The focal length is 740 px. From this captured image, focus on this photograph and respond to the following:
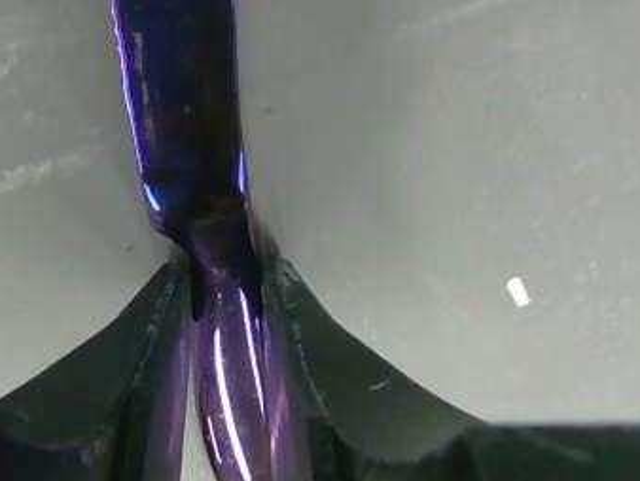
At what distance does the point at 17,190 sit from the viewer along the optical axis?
13.2 centimetres

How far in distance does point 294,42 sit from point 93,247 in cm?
5.7

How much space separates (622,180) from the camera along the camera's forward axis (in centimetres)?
14.7

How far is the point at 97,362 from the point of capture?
0.091 m

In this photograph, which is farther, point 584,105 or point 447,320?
point 447,320

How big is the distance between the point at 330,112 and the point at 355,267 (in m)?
0.036

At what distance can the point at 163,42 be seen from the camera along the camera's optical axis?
11.5cm

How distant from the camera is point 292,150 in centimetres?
13.4

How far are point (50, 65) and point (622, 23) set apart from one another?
96mm

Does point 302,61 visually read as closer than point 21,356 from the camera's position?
Yes

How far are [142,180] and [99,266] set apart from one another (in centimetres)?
2.4

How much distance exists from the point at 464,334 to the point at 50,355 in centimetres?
9.1

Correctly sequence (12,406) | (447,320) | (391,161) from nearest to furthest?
(12,406) → (391,161) → (447,320)

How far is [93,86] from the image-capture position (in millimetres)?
121

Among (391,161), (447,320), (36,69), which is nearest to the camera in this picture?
(36,69)

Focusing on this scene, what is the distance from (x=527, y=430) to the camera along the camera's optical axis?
36 millimetres

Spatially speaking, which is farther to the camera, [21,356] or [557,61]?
[21,356]

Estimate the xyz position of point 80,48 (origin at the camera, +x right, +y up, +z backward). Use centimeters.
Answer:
(-4.0, 3.2, -11.7)

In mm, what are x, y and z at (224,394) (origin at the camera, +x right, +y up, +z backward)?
(-21, -33, -162)

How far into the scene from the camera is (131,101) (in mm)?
122

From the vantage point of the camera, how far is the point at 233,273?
0.144 m

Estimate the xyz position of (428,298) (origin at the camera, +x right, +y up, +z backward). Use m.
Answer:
(0.022, -0.012, -0.160)
